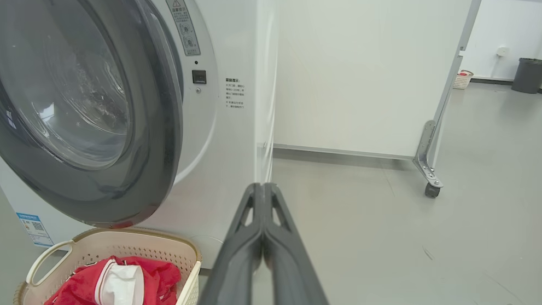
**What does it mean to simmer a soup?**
It means cooking it gently just below a full boil, with small bubbles rising.

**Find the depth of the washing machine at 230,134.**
It's about 451 millimetres away.

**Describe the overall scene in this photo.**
A white front-loading machine with a round door stands on the left, with a basket holding red and white fabric below it. A large white panel on a wheeled metal stand is behind it on a smooth grey floor. A dark gripper reaches in from the bottom of the view.

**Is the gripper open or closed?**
The gripper is closed, with its fingertips together.

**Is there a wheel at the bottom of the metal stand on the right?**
Yes, the stand has a dark caster wheel at its base.

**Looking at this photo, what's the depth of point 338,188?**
I'd estimate 1030 millimetres.

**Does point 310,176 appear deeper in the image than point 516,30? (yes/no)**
no

